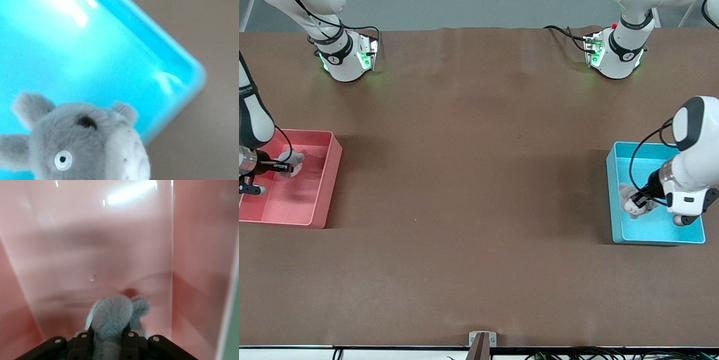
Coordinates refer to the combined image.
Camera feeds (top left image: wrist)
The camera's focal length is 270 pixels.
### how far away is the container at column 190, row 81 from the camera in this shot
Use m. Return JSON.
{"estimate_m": 0.226}

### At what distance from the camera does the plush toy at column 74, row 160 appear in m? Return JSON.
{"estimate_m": 0.125}

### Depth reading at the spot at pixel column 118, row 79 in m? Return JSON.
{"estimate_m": 0.319}

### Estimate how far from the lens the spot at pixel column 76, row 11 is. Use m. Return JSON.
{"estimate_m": 0.305}

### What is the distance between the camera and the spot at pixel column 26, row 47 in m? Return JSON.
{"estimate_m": 0.309}

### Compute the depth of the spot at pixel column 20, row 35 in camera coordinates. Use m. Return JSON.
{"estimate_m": 0.306}

